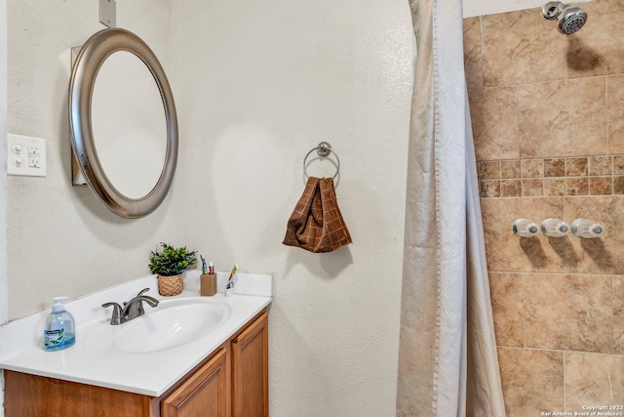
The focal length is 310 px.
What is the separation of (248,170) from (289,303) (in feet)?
2.22

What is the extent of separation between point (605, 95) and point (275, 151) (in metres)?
1.33

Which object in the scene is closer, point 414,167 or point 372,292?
point 414,167

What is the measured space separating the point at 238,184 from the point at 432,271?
99 centimetres

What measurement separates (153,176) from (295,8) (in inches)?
40.7

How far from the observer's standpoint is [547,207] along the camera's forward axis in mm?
1208

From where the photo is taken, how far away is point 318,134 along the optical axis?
1.44m

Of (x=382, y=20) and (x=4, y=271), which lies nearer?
(x=4, y=271)

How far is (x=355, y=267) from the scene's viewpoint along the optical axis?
1.41 metres

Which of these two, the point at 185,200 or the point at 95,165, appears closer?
the point at 95,165

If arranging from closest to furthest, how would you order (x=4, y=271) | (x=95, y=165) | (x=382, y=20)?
(x=4, y=271), (x=95, y=165), (x=382, y=20)

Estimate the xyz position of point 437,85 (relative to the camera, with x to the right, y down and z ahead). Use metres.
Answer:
(0.38, -0.37, 0.92)

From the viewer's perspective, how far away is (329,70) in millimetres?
1423

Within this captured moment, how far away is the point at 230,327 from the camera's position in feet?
3.67

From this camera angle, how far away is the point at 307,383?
146 cm

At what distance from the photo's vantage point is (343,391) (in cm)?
141

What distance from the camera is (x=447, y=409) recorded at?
894mm

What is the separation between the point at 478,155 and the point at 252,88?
1081 mm

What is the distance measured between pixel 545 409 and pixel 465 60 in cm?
145

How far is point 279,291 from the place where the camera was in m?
1.49

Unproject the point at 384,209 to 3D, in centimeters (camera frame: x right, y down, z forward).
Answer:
(33, 0, 138)

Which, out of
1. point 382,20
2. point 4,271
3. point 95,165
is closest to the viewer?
point 4,271

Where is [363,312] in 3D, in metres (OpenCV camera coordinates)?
(0.23, 0.47, 1.40)
